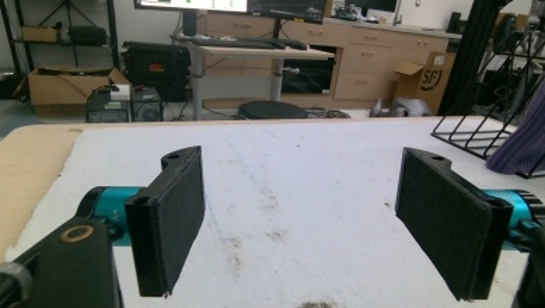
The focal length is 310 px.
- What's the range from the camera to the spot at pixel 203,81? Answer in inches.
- 75.5 in.
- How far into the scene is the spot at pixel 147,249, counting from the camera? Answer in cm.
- 6.9 cm.
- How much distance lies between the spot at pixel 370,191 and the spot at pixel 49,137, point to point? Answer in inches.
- 16.6 in.
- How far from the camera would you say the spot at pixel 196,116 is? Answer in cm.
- 192.2 cm.
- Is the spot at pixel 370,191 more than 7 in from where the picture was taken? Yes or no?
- Yes.
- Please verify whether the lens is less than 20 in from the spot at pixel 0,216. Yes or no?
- Yes.
